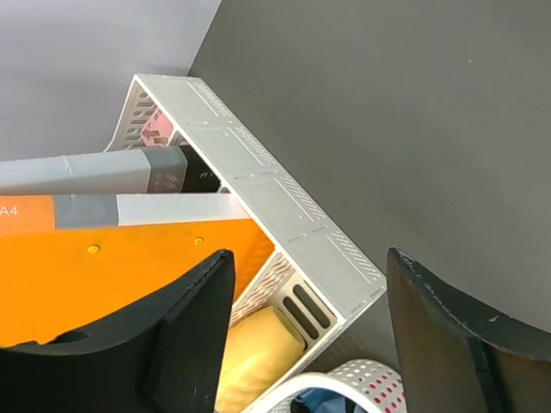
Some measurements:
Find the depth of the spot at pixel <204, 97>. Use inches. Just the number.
18.8

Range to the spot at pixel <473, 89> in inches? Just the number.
12.5

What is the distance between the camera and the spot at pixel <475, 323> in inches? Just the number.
3.1

